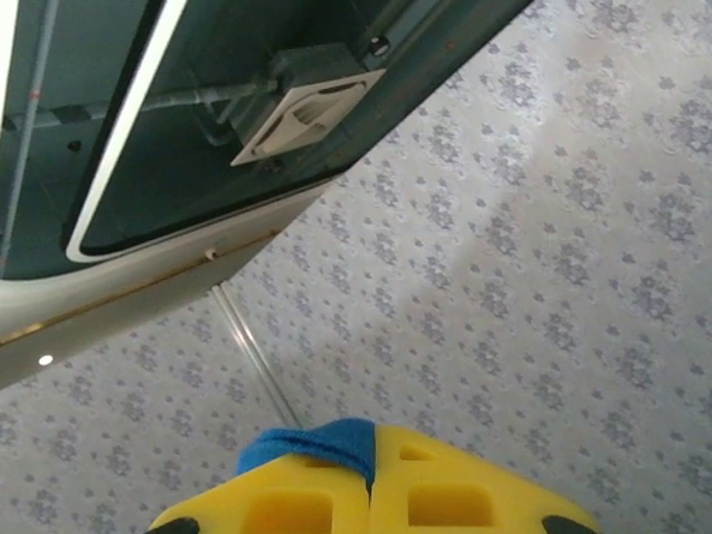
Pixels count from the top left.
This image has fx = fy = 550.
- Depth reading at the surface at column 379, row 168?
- From the lens, the surface at column 379, row 168 is about 73.5 cm away.
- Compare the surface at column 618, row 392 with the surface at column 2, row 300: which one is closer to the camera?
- In the depth comparison of the surface at column 618, row 392 and the surface at column 2, row 300, the closer one is the surface at column 618, row 392.
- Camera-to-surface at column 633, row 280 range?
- The surface at column 633, row 280 appears at a camera distance of 56.1 cm.
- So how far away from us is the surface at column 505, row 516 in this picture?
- The surface at column 505, row 516 is at a depth of 6.4 cm.
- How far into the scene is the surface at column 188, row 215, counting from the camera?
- The range from the camera to the surface at column 188, row 215 is 426.2 cm.
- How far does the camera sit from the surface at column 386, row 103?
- The surface at column 386, row 103 has a depth from the camera of 406.0 cm.
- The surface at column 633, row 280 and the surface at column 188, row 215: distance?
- Taking depth into account, the surface at column 633, row 280 and the surface at column 188, row 215 are 404.4 cm apart.
